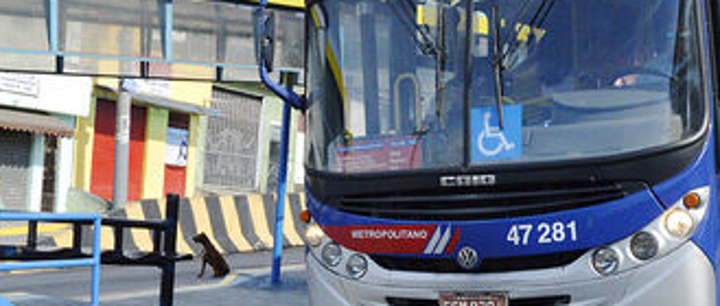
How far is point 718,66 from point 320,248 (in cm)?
254

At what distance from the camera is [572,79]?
7.20m

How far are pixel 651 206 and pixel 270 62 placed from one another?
2942 millimetres

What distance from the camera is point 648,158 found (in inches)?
274

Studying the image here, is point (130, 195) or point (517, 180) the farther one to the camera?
point (130, 195)

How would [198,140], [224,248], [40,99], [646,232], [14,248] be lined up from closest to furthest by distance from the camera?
1. [646,232]
2. [14,248]
3. [224,248]
4. [40,99]
5. [198,140]

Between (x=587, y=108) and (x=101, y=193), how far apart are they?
95.6 feet

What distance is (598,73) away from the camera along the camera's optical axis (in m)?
7.16

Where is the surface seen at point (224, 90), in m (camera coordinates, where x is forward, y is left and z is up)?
(41.17, 4.41, 2.02)

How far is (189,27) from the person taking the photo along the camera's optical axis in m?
11.1

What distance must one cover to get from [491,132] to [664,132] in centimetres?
94

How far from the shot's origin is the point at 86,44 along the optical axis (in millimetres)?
10070

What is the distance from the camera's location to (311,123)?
8.11 m

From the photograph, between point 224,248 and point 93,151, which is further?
point 93,151

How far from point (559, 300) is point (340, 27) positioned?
223 centimetres

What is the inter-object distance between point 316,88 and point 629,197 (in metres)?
2.17

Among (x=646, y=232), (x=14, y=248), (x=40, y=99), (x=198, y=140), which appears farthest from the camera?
(x=198, y=140)

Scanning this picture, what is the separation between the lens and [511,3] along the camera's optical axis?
7468mm

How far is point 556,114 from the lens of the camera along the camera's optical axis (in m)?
7.20

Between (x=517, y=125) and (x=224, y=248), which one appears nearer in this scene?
(x=517, y=125)

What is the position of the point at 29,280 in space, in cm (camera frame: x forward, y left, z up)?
(1640, 434, -168)

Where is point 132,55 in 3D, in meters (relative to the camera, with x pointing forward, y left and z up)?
(10.67, 1.92, 0.82)

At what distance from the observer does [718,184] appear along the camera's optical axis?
7.16m
